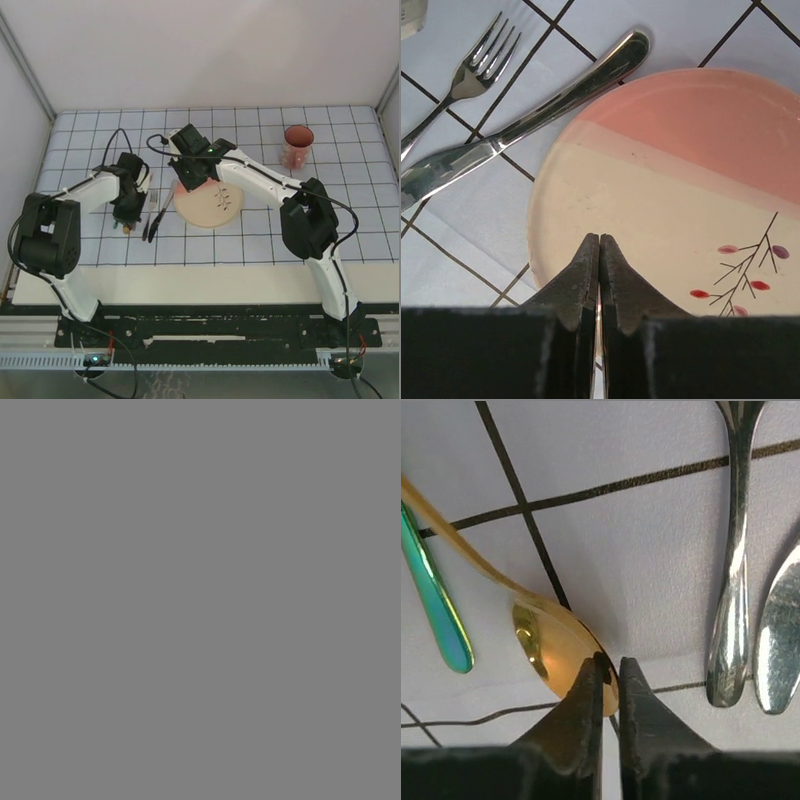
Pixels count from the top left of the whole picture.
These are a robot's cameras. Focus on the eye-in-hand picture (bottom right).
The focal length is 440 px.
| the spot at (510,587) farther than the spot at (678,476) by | 0.9 in. |
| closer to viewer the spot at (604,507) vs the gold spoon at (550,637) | The spot at (604,507). |
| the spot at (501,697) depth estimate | 6.9 in. |
